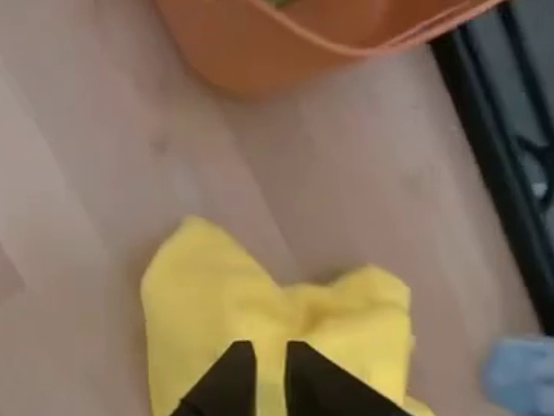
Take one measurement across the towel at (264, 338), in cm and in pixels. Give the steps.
Physical span ≈ 13.6 cm
Edges: (149, 364), (408, 306)
Apparent span = sqrt((408 - 149)^2 + (364 - 306)^2) = 265 px
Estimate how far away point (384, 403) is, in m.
0.075
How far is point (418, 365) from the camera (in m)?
0.345
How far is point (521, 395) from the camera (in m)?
0.340
